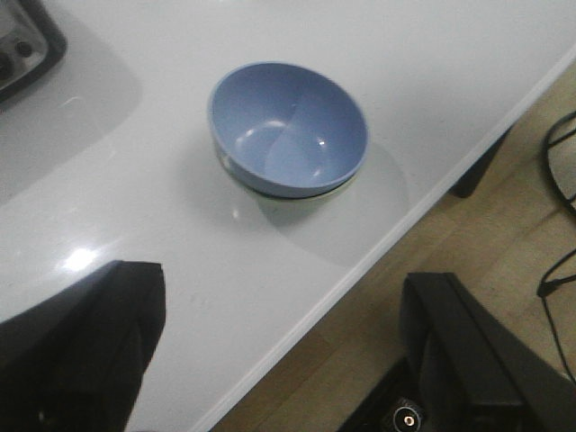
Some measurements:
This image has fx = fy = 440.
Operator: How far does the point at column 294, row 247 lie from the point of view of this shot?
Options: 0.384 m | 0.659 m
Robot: 0.384 m
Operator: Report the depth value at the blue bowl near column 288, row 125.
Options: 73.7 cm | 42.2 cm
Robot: 42.2 cm
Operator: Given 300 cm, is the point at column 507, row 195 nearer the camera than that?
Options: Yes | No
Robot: Yes
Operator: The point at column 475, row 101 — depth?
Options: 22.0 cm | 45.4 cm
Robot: 45.4 cm
